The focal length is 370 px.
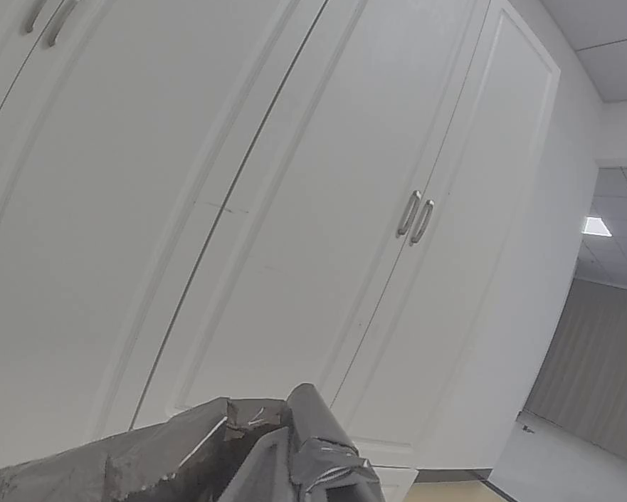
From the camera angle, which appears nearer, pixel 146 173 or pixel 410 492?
pixel 146 173

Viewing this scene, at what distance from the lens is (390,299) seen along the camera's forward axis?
819 mm

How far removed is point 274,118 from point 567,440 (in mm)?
6678

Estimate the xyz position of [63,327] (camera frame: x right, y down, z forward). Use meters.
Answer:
(-0.407, 0.126, 0.522)

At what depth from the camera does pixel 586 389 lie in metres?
4.938

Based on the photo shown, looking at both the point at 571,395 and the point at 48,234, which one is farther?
the point at 571,395

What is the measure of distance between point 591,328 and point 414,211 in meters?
6.184

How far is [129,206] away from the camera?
54.8 cm

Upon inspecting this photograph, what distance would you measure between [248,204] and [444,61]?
59.0cm

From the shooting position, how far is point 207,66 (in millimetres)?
569

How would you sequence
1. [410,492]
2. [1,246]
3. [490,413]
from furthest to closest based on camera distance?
[490,413] → [410,492] → [1,246]

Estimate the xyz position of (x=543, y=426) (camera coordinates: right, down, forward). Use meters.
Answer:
(3.843, 2.891, 5.228)

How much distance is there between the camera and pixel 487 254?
959 millimetres

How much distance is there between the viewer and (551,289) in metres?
2.200

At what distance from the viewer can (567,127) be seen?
2066mm

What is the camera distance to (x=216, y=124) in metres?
0.592

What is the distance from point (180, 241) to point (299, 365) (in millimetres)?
348

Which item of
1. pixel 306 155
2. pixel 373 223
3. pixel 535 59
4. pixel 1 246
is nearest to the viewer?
pixel 1 246

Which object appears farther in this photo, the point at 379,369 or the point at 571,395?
the point at 571,395

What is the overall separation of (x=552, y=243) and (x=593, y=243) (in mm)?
3797

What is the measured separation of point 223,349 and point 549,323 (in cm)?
240.7

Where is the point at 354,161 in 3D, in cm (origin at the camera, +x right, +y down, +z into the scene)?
(8.1, -17.7, 72.5)

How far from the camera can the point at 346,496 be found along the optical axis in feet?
0.225
